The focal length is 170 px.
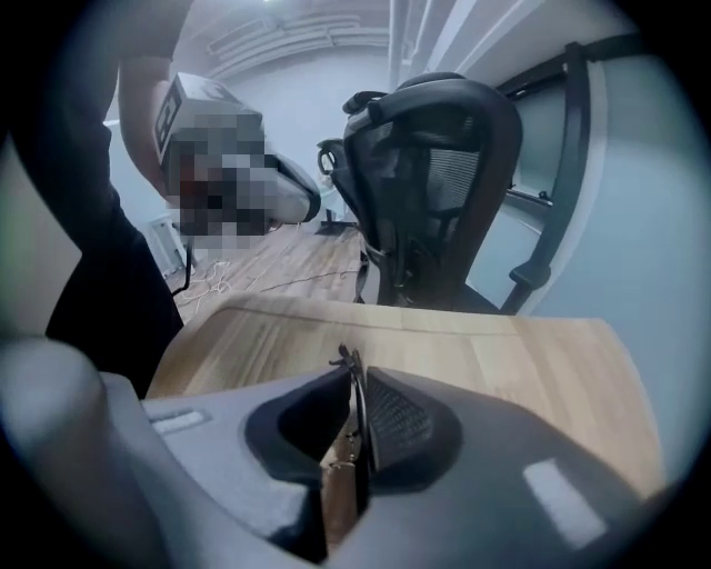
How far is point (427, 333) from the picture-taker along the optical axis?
0.17m

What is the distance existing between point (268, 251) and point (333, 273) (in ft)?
3.31

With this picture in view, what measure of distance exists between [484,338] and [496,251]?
1.37 m

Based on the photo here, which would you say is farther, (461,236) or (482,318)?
(461,236)

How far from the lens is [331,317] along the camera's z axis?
0.608 ft

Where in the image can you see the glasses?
[357, 395]

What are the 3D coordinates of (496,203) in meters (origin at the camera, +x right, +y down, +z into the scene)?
(0.184, -0.104, 0.172)

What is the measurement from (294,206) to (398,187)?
0.36 meters

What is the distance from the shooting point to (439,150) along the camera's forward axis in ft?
0.76

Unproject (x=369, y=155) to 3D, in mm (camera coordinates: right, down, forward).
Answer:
(33, -337, 381)

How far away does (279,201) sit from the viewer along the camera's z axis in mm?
94

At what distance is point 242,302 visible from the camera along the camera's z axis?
0.648ft

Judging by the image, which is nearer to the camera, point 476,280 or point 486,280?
point 486,280

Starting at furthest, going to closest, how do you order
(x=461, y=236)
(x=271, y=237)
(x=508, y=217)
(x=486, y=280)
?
(x=271, y=237) > (x=486, y=280) > (x=508, y=217) > (x=461, y=236)

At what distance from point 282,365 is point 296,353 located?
1.6 cm

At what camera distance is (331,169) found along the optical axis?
0.73m

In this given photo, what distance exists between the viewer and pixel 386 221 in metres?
0.49

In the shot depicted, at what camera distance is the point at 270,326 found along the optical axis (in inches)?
6.72
